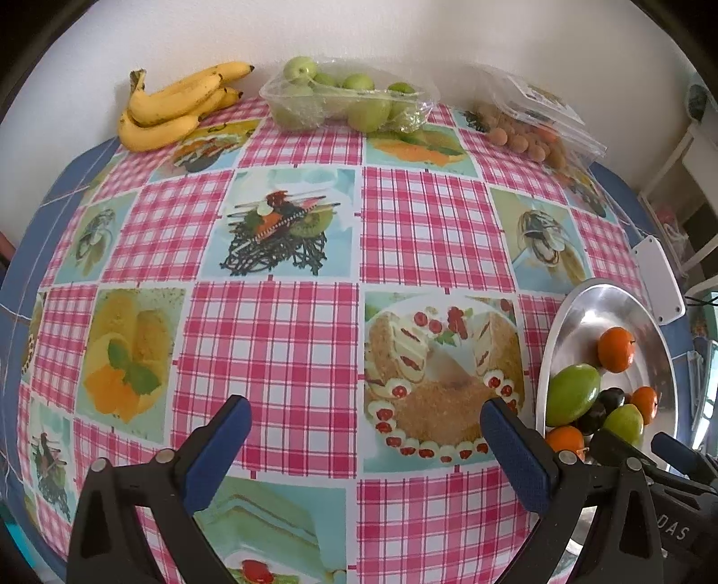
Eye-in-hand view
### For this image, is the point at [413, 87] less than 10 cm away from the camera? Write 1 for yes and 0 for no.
0

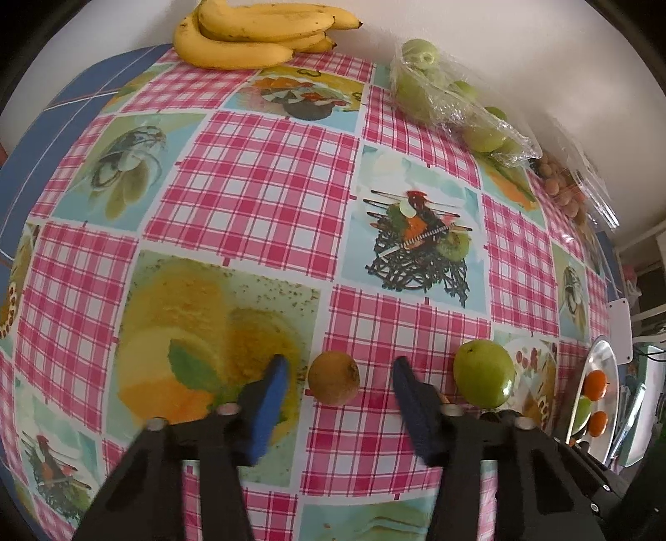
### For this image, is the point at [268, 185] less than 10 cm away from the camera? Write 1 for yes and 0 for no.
0

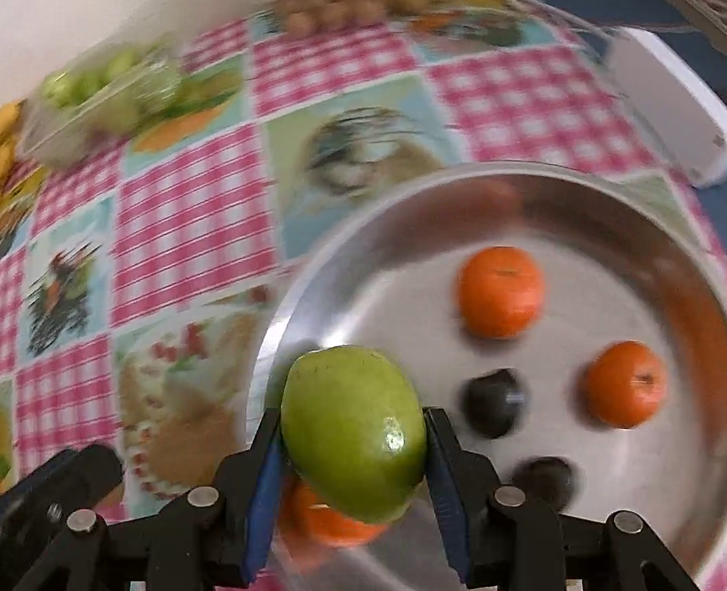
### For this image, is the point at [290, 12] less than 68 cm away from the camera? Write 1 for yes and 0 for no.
1

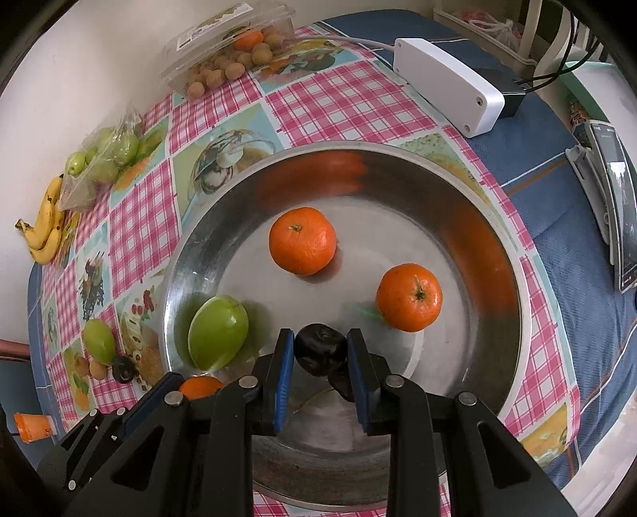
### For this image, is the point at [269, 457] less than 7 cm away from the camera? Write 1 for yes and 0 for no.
0

